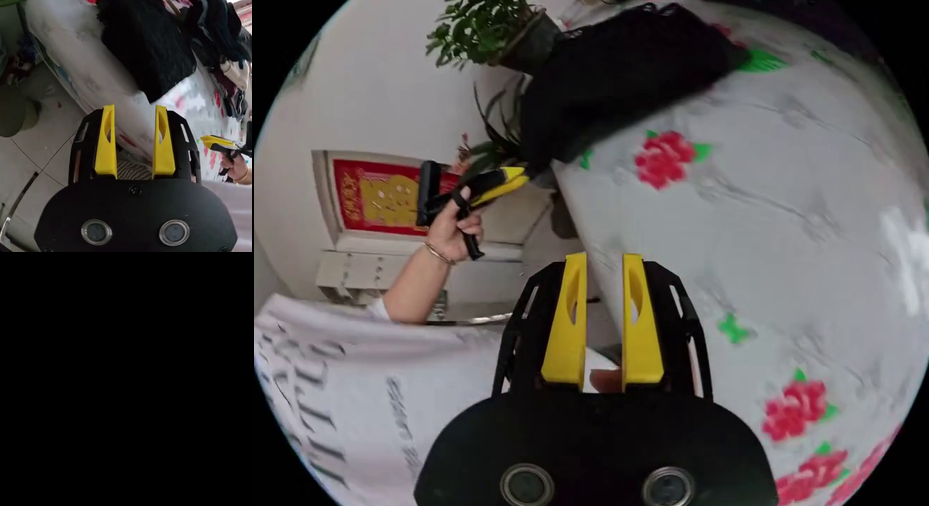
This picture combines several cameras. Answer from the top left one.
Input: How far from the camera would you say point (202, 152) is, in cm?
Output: 40.8
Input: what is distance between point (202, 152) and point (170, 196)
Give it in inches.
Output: 18.9
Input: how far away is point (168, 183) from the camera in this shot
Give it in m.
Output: 0.054
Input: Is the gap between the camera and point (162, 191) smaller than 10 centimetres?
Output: yes
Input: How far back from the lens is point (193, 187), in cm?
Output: 5.0
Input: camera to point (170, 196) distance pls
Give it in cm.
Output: 4.9
